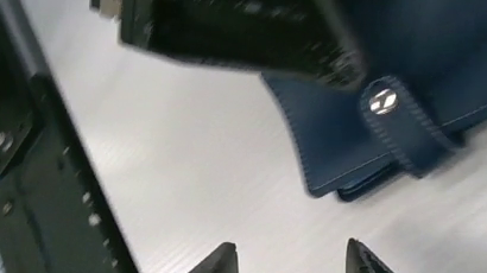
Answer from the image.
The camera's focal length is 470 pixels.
The side of the gripper that the card holder at (447, 67) is on is the right.
The side offset from the fingertips to the black base rail at (37, 221) works out to 19.4 centimeters to the left.
Depth-wise, along the approach, the card holder at (447, 67) lies in front of the fingers by 6.9 centimeters.
